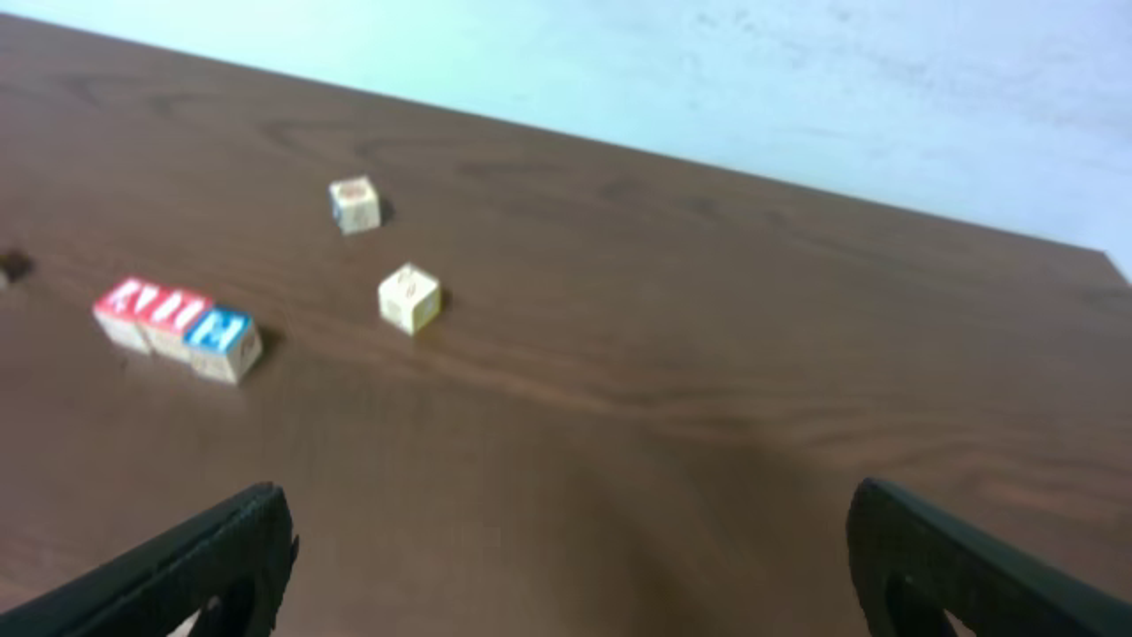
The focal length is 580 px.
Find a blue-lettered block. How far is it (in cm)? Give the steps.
Location: (221, 338)
Edges: (197, 372), (250, 318)
Apparent size = sqrt((250 - 197)^2 + (372 - 318)^2) = 76 px
Physical size ≈ 4.8 cm
Distance from the camera = focal length * physical size / apparent size = 580 * 4.8 / 76 = 36.6 cm
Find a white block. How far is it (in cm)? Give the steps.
Location: (411, 289)
Edges: (387, 319), (431, 276)
Apparent size = sqrt((431 - 387)^2 + (319 - 276)^2) = 62 px
Physical size ≈ 4.3 cm
Distance from the camera = focal length * physical size / apparent size = 580 * 4.3 / 62 = 40.2 cm
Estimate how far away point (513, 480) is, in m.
0.340
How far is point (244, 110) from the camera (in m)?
0.557
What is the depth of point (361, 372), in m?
0.375
